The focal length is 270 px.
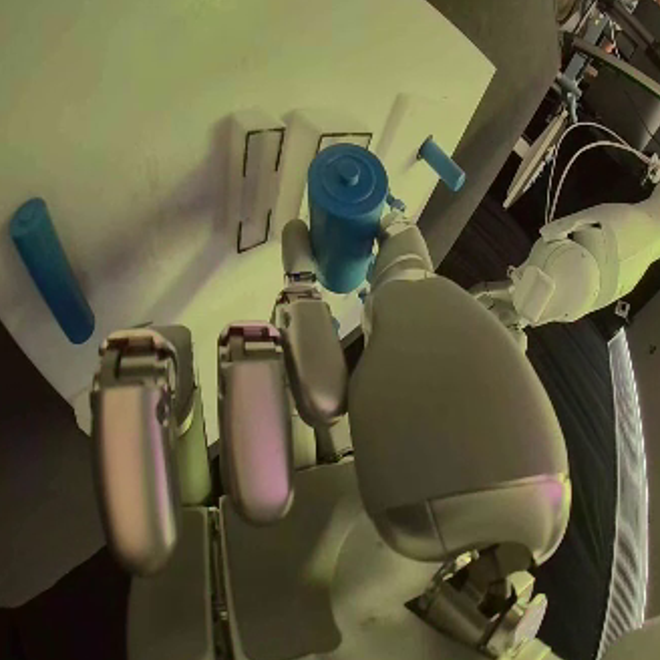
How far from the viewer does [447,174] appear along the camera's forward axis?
0.190 meters

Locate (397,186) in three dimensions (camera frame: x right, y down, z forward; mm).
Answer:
(59, -103, 223)

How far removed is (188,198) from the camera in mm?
105

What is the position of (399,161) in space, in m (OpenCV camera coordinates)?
(0.056, -0.110, 0.199)

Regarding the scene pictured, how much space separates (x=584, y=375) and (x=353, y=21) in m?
2.333

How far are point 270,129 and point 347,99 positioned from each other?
0.056 m

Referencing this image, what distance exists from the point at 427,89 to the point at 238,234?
16.0 cm

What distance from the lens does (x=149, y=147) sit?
0.257ft

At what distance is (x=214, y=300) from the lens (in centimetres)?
16.3

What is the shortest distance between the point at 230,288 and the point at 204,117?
93 mm

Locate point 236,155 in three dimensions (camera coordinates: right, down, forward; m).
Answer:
(-0.040, -0.057, 0.101)

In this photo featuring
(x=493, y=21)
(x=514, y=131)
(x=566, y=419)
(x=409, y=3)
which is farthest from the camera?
(x=566, y=419)

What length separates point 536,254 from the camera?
0.909ft

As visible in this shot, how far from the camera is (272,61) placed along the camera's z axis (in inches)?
3.41

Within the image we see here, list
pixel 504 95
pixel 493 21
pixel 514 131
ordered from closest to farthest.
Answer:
pixel 493 21, pixel 504 95, pixel 514 131

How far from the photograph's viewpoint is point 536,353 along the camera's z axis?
134.7cm

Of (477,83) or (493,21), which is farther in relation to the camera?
(477,83)

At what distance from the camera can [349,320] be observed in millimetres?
425

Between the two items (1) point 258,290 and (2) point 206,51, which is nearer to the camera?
(2) point 206,51

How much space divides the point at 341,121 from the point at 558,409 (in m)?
1.763

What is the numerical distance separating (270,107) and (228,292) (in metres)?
0.096

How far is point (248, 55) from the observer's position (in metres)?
0.079

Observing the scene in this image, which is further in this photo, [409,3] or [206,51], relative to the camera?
[409,3]
